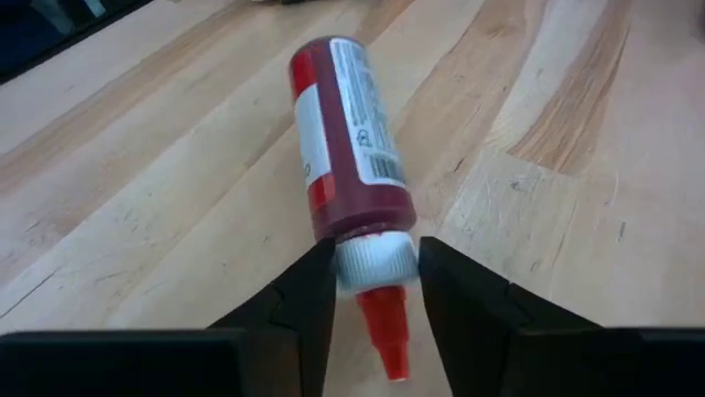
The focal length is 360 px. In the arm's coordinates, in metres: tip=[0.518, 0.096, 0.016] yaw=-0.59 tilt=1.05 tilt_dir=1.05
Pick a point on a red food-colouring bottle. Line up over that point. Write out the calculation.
Red food-colouring bottle: at (342, 143)
Going straight down, the gripper lands at: (386, 260)
Gap right in the picture ≈ -0.012 m
Gap up in the picture ≈ 0.027 m
Picture right, in the arm's axes = (cos(yaw), sin(yaw)) = (cos(-0.59), sin(-0.59)) = (0.831, -0.556)
Picture up, in the arm's axes = (-sin(yaw), cos(yaw)) = (0.556, 0.831)
Move = gap right × picture right + gap up × picture up = -0.012 × (0.831, -0.556) + 0.027 × (0.556, 0.831) = (0.005, 0.029) m
New position = tip + move = (0.518, 0.096) + (0.005, 0.029) = (0.523, 0.125) m
Distance to move = √(0.005² + 0.029²) = 0.029 m
Lined up already (within 0.02 m)? 0.029 ≥ 0.02, so no
